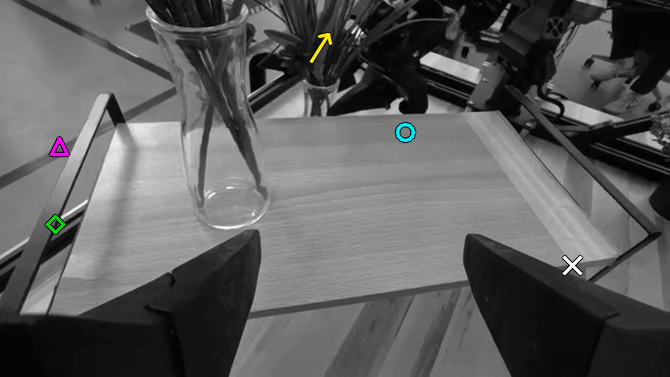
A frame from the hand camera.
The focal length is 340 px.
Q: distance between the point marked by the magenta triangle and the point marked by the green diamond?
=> 73.7 inches
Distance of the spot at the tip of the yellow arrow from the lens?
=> 13.7 inches
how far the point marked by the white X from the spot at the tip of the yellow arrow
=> 11.9 inches
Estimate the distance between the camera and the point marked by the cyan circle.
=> 13.8 inches
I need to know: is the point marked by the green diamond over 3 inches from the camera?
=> yes
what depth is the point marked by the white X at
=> 10.3 inches
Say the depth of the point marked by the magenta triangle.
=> 64.1 inches
